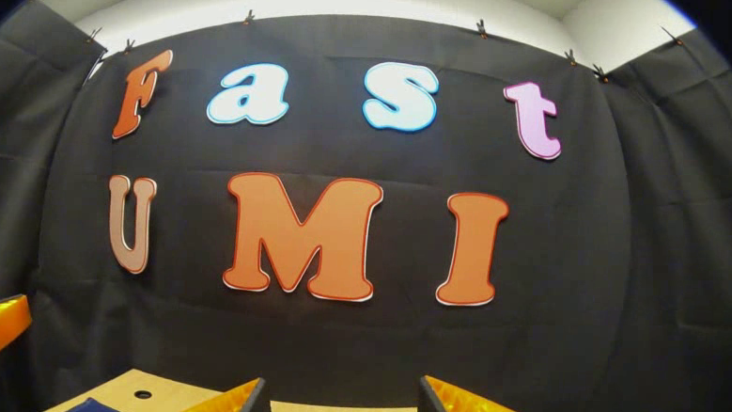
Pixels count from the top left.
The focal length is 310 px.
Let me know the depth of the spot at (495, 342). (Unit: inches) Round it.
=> 26
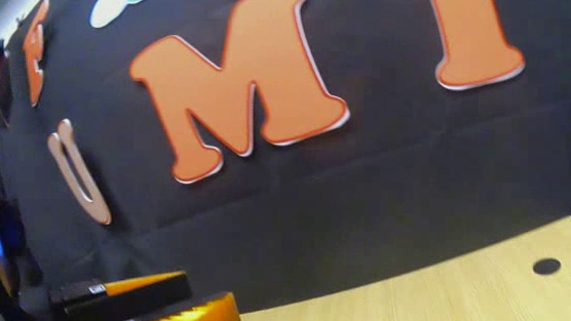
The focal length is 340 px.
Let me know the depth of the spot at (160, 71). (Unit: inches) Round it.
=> 23
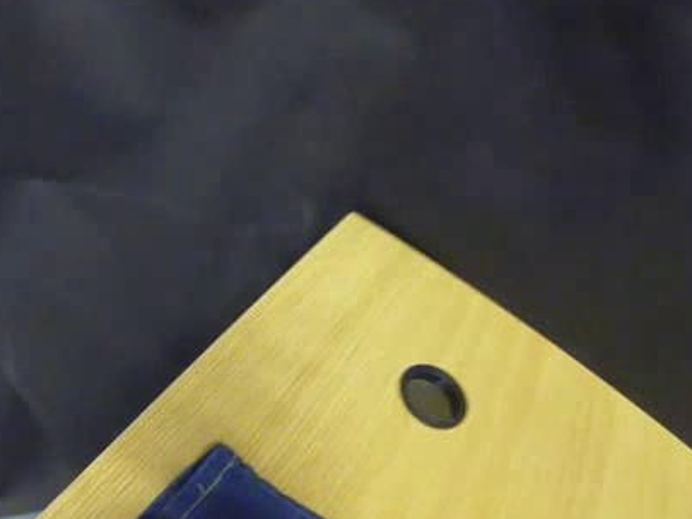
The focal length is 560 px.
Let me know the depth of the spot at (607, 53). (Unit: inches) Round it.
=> 14
